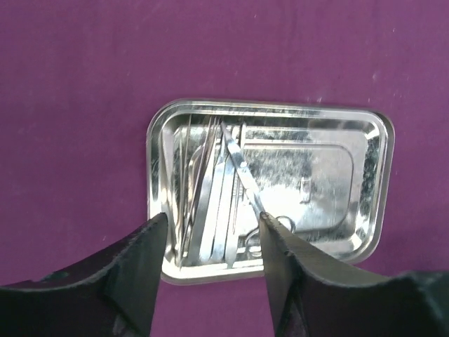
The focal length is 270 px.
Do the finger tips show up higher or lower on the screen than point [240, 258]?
higher
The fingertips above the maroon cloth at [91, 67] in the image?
no
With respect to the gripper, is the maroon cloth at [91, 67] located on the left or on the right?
left
